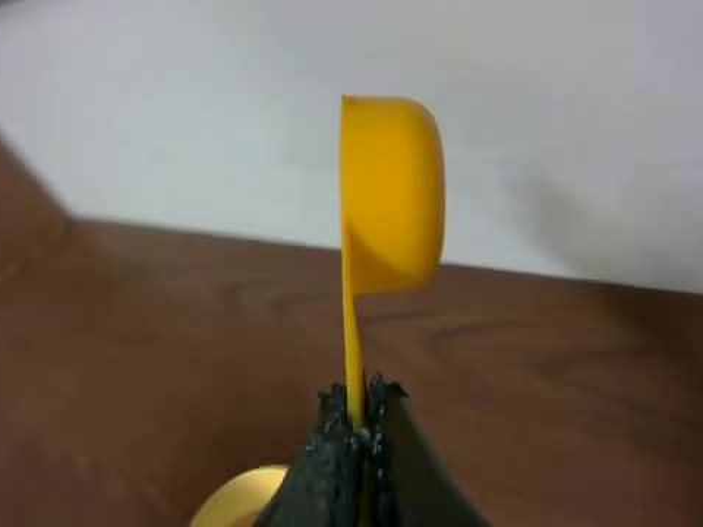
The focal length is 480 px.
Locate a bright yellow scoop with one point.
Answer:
[390, 192]

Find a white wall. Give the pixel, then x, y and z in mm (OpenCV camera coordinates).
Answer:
[588,133], at (182, -100, 365)

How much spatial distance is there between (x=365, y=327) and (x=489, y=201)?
0.185 m

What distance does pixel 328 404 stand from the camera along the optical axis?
85 millimetres

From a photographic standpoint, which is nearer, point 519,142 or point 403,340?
point 519,142

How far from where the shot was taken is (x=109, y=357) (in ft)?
2.015

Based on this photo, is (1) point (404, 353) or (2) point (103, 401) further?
(2) point (103, 401)

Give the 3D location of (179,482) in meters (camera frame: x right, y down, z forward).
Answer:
(-0.166, 0.211, 0.455)

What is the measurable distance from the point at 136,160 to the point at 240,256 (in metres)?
0.205

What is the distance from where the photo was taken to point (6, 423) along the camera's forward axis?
588mm

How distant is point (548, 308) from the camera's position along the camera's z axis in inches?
18.33

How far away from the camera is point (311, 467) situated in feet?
0.214

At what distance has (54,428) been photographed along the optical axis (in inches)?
21.90

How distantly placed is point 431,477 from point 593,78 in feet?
1.163

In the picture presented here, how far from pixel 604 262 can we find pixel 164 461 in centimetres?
47.2

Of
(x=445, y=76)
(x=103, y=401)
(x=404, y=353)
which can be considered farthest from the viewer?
(x=103, y=401)

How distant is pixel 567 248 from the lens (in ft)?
1.491

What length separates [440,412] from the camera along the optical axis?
424 millimetres

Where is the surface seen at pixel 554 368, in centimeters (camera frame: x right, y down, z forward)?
(17.9, 9.2, 42.0)
